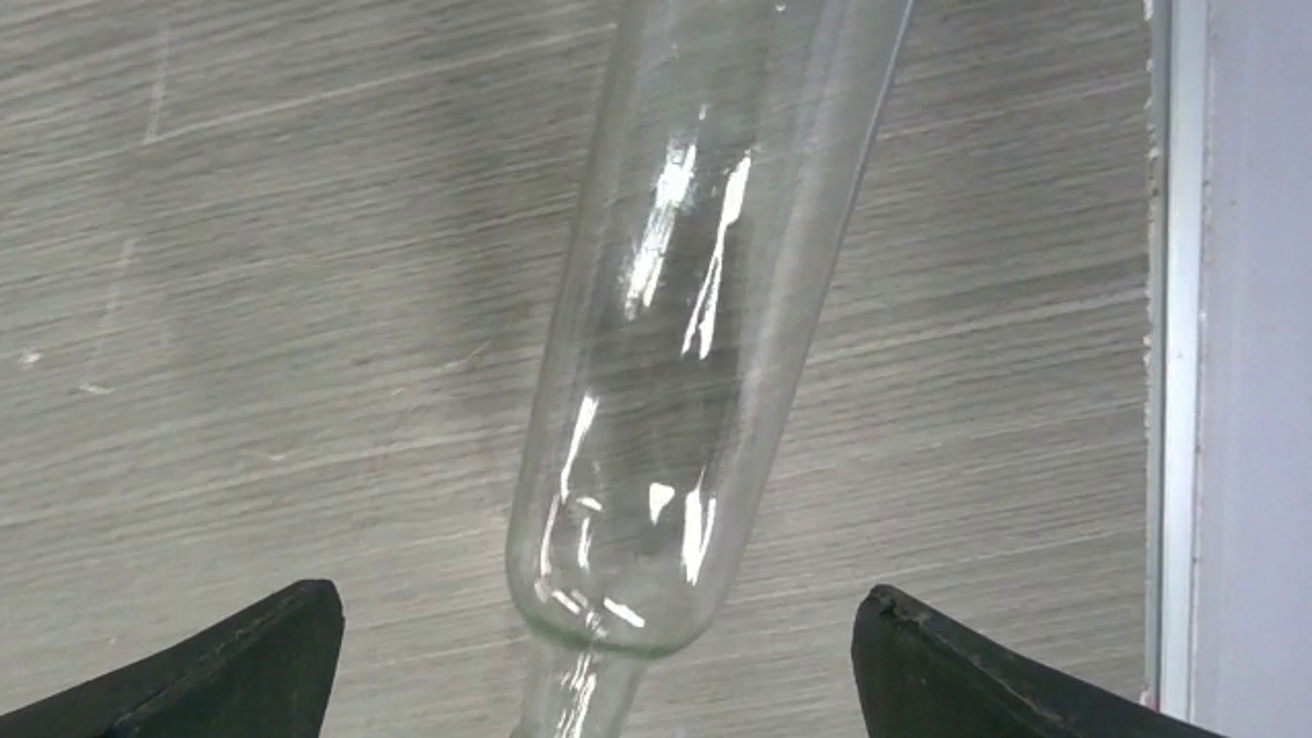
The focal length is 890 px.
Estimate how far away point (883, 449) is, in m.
0.243
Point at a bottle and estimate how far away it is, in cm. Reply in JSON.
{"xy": [747, 72], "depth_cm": 21.1}
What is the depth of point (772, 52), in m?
0.209
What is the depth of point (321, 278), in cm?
22.9
